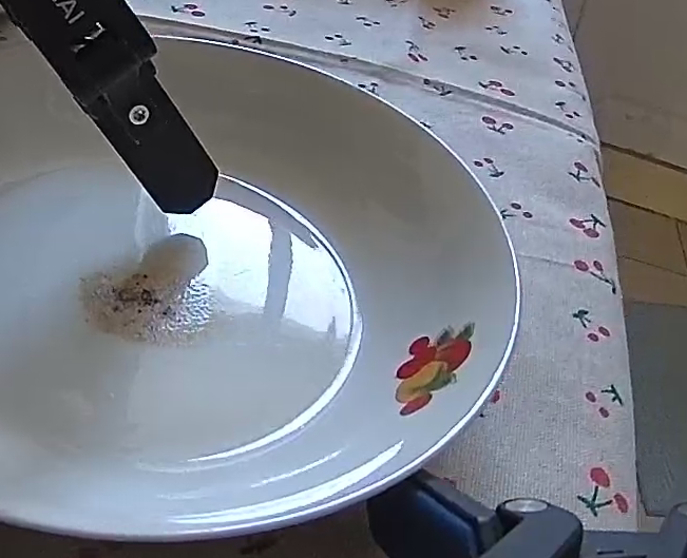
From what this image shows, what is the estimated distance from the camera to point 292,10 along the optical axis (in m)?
0.38

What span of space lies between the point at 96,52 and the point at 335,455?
9.3 centimetres

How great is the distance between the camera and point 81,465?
0.14m

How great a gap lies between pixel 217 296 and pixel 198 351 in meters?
0.02

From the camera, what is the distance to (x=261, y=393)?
0.515ft

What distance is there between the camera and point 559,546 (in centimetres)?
8.3

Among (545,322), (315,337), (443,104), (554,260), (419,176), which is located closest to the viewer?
(315,337)

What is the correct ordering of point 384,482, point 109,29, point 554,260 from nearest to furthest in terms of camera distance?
1. point 384,482
2. point 109,29
3. point 554,260

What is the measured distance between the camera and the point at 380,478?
11.9 centimetres

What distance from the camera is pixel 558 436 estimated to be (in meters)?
0.19

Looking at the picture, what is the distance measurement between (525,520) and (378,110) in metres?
0.14

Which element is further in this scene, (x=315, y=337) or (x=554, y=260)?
(x=554, y=260)

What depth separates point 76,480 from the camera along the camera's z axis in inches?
5.35

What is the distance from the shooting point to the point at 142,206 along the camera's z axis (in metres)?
0.19

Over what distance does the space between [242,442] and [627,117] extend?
4.256ft

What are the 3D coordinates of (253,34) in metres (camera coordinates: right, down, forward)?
(-0.037, -0.108, 0.336)

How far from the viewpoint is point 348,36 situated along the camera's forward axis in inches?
14.44

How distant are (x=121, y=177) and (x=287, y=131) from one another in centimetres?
4.7

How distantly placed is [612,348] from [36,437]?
0.536 feet

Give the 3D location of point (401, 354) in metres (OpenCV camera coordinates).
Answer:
(0.012, 0.015, 0.161)

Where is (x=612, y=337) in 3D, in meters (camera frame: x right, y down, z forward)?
(0.083, 0.017, 0.229)

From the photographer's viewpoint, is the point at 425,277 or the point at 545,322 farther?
the point at 545,322
